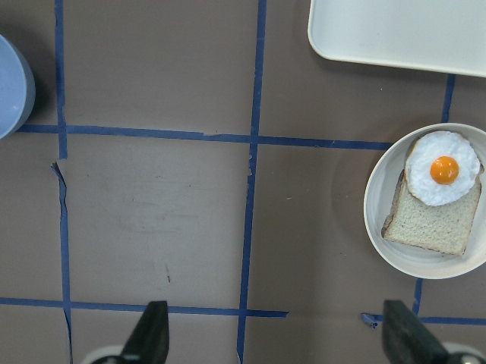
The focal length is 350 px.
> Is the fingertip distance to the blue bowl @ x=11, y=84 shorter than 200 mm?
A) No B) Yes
A
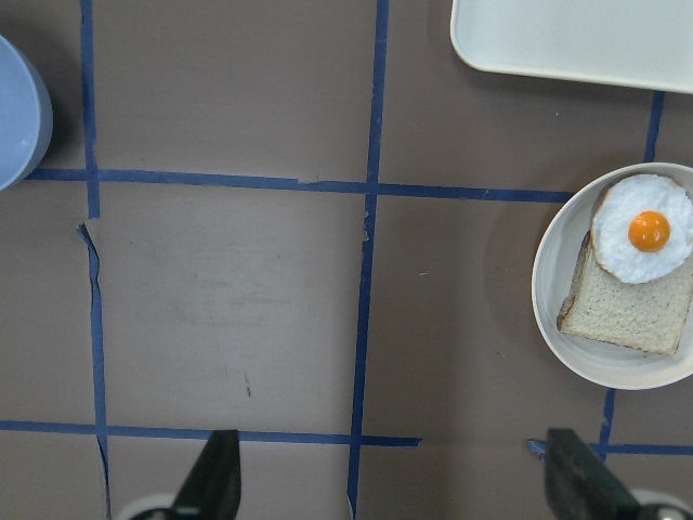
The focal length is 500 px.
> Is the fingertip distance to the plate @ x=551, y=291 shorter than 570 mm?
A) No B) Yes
B
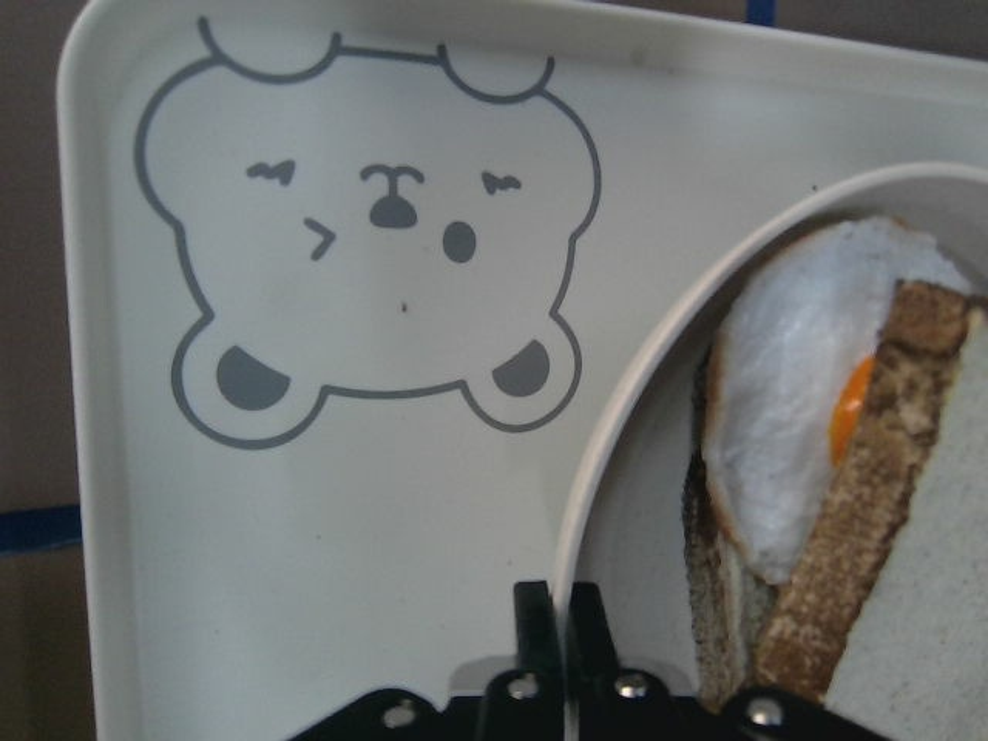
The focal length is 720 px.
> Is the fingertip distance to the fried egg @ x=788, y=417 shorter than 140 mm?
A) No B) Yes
B
